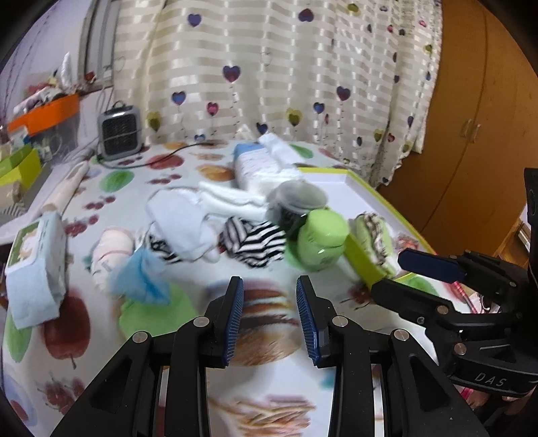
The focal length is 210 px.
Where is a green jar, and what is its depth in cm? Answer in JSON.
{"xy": [321, 242], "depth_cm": 22.2}
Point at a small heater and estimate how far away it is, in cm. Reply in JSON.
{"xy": [118, 131], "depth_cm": 36.6}
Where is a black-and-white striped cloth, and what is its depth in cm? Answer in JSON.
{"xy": [252, 242], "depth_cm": 23.0}
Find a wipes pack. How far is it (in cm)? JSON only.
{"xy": [259, 165], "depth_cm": 30.0}
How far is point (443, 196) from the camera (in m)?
0.731
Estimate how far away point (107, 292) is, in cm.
15.0
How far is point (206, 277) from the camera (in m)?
0.220
